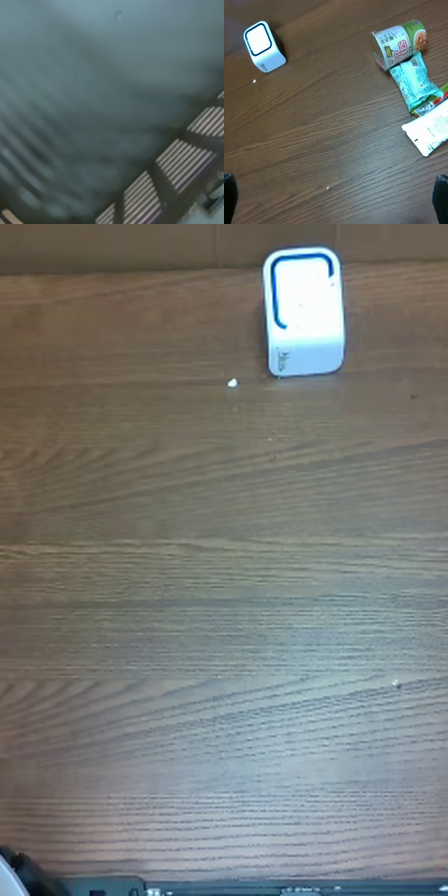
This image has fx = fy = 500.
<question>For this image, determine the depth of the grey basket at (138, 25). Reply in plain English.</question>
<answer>The distance from the camera to the grey basket at (138, 25) comes out to 17.9 inches.</answer>
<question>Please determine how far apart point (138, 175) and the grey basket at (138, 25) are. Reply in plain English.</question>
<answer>From point (138, 175) to the grey basket at (138, 25) it is 5.3 inches.</answer>
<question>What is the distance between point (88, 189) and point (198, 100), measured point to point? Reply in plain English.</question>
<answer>Going straight from point (88, 189) to point (198, 100) covers 4.9 inches.</answer>
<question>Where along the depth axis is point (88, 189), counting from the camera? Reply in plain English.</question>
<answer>The scene depth at point (88, 189) is 17.6 inches.</answer>
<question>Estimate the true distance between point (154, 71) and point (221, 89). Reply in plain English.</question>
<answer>The actual distance between point (154, 71) and point (221, 89) is close to 2.5 inches.</answer>
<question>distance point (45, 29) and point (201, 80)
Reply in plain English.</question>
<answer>The distance separating point (45, 29) and point (201, 80) is roughly 5.9 inches.</answer>
